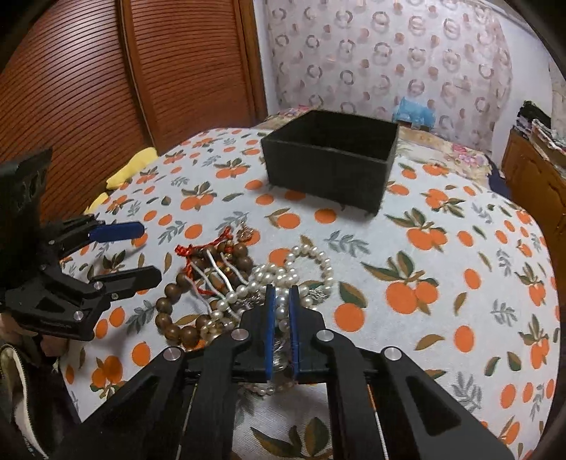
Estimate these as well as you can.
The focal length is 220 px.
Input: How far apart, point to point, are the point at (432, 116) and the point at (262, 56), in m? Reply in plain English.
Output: Measured point to point, the point at (432, 116) and the point at (262, 56) are 1.72 metres apart.
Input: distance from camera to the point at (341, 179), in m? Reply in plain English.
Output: The point at (341, 179) lies at roughly 0.19 metres from the camera.
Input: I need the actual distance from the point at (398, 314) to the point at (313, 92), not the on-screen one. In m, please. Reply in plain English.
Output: The distance from the point at (398, 314) to the point at (313, 92) is 2.23 metres.
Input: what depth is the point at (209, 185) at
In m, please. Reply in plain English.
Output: By my estimate, the point at (209, 185) is 0.27 metres from the camera.
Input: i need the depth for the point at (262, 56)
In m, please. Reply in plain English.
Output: From the lens, the point at (262, 56) is about 1.64 metres away.
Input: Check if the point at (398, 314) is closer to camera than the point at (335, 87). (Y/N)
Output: Y
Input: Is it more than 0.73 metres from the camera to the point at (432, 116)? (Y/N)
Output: Y
